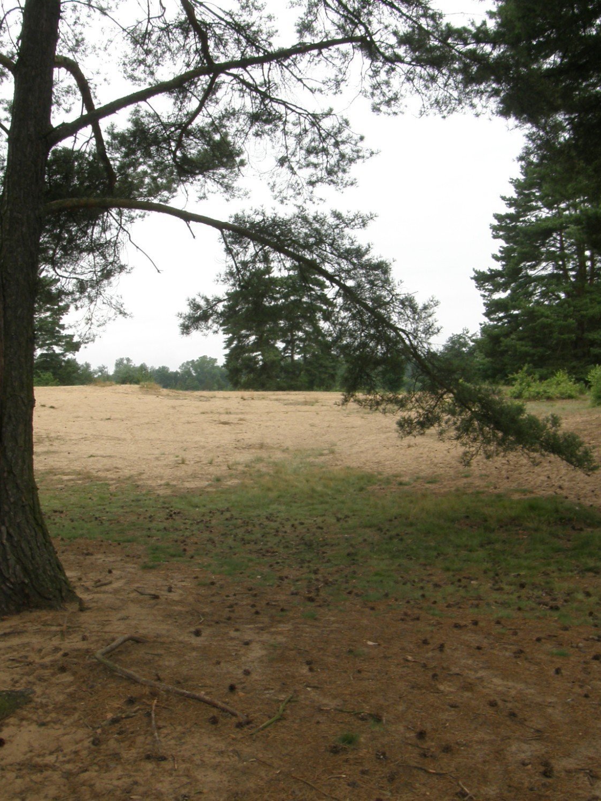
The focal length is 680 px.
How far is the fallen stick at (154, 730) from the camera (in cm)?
330.7
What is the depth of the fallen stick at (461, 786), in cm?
306.1
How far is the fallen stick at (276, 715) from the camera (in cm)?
348.6
